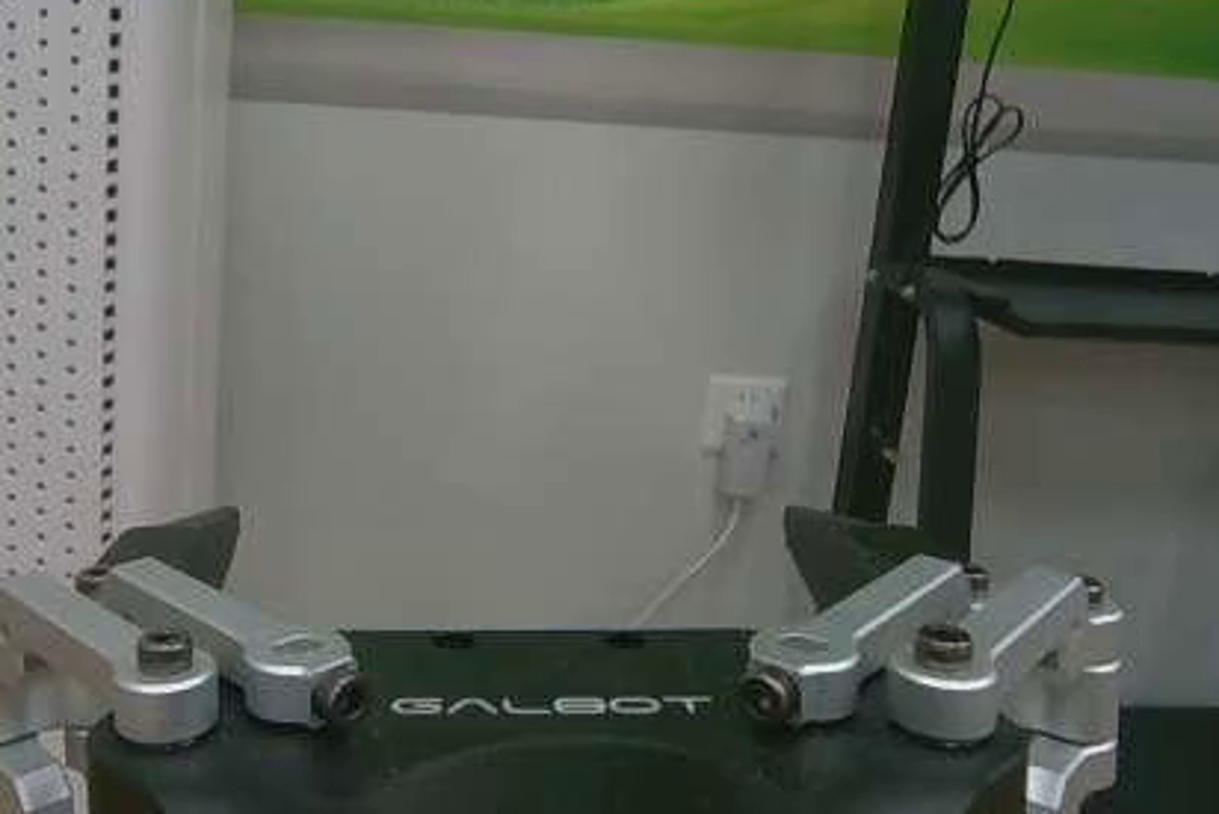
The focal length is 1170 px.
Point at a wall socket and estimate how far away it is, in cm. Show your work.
Position in the image: (735, 395)
Endpoints: (705, 415), (782, 415)
Size in the image = 782 - 705 = 77 px
True size ~ 8.1 cm
Distance = focal length * true size / size in the image = 1170 * 8.1 / 77 = 123.1 cm
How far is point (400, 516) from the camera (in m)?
1.266
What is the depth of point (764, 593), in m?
1.293
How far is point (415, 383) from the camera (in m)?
1.235
